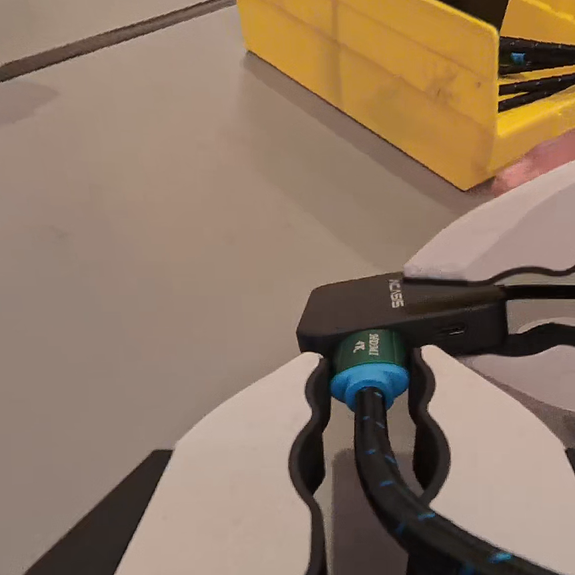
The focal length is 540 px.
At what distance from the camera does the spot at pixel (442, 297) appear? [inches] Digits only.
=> 5.8
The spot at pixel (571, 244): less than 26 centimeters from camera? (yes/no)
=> Yes
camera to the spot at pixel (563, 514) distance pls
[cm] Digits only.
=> 7.0
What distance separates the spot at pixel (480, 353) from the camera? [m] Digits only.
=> 0.146
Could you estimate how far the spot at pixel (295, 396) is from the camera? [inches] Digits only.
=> 4.2
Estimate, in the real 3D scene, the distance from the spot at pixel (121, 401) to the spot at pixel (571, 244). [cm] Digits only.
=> 20.5
